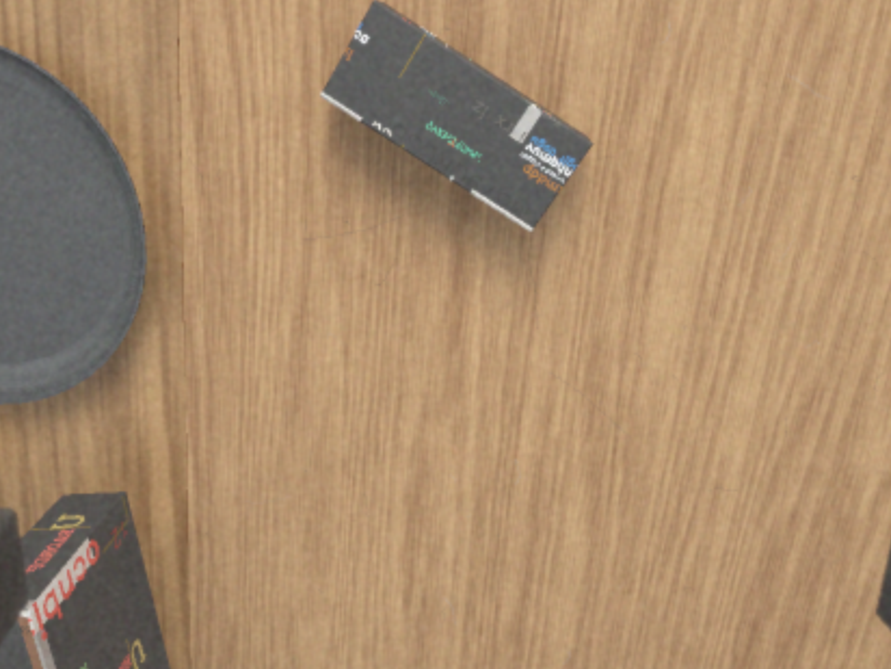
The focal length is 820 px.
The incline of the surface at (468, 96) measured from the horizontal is 0 degrees.
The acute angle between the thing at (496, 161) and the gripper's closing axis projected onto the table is 31 degrees.
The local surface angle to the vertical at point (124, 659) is 0 degrees.
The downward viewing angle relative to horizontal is 70 degrees.
